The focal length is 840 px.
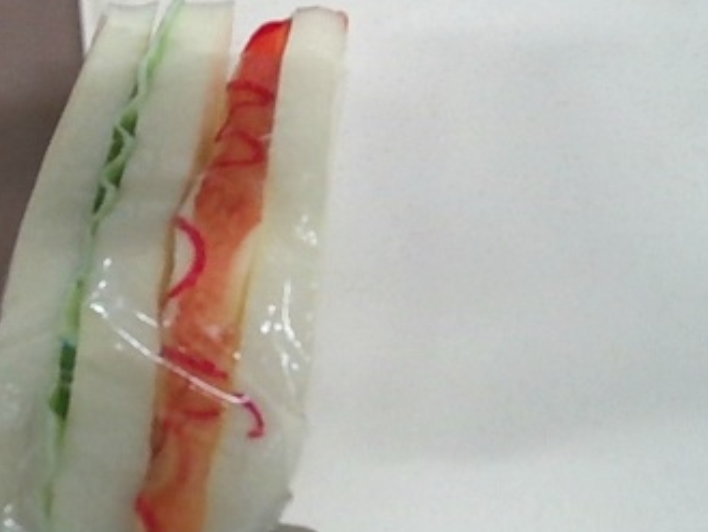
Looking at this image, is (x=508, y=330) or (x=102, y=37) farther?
(x=508, y=330)

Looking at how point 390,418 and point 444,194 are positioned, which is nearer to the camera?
point 444,194

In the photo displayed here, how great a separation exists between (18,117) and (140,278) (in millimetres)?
164

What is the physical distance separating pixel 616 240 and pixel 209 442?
0.210 meters

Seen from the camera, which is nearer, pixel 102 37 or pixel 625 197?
pixel 102 37

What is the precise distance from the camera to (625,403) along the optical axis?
324mm

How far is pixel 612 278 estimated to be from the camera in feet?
1.011

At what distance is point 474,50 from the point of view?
27.9 cm

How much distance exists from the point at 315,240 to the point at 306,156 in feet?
0.060

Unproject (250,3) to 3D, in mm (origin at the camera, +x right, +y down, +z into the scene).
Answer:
(-34, -86, 267)

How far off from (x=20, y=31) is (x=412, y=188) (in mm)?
144

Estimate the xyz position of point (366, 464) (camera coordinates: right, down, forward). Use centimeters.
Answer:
(0.4, 7.5, 32.5)

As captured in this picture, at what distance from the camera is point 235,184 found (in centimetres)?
15.5

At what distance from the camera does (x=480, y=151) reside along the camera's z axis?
0.290 metres

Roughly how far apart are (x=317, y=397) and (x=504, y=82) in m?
0.130

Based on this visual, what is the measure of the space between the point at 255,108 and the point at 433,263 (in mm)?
147

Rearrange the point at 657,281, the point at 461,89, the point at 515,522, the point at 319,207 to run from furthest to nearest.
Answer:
the point at 515,522
the point at 657,281
the point at 461,89
the point at 319,207

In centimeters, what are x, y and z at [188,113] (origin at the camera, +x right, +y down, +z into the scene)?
(-3.3, -3.1, 16.4)

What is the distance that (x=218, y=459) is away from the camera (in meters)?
0.129

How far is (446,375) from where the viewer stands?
0.316 meters

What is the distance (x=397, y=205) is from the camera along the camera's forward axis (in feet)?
0.962

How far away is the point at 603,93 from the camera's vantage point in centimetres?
28.7

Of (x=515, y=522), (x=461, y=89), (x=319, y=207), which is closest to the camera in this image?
(x=319, y=207)
